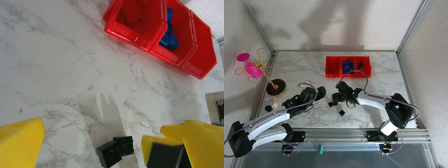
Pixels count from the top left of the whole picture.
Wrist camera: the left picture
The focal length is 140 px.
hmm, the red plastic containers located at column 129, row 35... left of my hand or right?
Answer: right
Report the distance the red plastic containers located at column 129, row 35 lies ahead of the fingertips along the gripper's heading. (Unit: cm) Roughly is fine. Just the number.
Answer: 25
